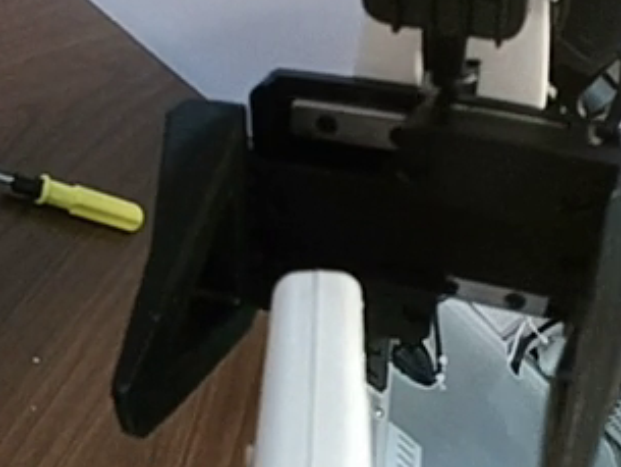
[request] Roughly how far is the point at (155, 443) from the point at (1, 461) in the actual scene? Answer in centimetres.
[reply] Approximately 9.5 centimetres.
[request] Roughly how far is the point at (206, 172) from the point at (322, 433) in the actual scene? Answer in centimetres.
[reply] Approximately 8.0 centimetres.
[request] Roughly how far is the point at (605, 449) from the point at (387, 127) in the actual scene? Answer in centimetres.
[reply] Approximately 87.3 centimetres.
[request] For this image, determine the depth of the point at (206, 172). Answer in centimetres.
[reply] Approximately 15.2 centimetres.
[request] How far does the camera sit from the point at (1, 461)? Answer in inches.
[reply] Approximately 11.0 inches.
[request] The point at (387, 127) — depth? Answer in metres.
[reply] Approximately 0.175 metres.
